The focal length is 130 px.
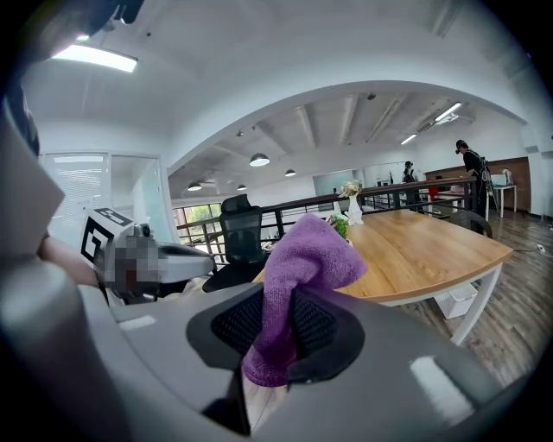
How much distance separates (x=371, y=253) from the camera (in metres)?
0.438

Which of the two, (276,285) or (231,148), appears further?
(231,148)

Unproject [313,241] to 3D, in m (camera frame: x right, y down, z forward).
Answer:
(0.027, 0.018, 0.099)

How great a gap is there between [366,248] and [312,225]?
532 millimetres

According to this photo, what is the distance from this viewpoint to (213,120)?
1.492 meters

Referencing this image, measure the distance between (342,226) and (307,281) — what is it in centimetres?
50.5

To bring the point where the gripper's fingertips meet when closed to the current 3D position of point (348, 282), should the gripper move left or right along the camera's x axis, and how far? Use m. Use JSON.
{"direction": "right", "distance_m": 0.065}

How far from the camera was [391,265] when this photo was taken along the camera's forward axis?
328 millimetres

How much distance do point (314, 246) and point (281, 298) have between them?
0.156ft

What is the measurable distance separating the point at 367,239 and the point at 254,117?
1.758 m

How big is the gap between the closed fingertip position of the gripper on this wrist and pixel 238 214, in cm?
124.7

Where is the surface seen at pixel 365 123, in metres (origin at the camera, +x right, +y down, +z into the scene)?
(3.141, -3.439, 3.585)

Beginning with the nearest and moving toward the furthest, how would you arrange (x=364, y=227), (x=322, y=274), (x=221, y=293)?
(x=221, y=293), (x=322, y=274), (x=364, y=227)

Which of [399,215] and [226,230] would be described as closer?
[399,215]

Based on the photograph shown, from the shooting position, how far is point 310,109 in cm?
312.1

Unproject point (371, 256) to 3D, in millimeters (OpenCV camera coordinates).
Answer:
(344, 143, 414)

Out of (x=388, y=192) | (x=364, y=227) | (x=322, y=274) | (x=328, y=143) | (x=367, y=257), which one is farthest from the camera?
(x=328, y=143)

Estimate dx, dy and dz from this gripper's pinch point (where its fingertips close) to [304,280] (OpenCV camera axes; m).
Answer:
(0.027, -0.005, -0.013)

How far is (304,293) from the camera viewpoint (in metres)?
0.084

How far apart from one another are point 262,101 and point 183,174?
4707 mm

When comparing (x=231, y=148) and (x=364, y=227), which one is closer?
(x=364, y=227)

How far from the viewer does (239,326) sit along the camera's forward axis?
2.65 inches

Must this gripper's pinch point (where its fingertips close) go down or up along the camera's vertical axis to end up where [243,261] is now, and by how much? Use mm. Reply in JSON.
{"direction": "down", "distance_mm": 386}

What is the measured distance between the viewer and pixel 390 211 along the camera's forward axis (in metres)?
1.011

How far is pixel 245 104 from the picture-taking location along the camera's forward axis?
1.288 m

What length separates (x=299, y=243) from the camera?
0.100m

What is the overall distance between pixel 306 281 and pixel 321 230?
0.143 feet
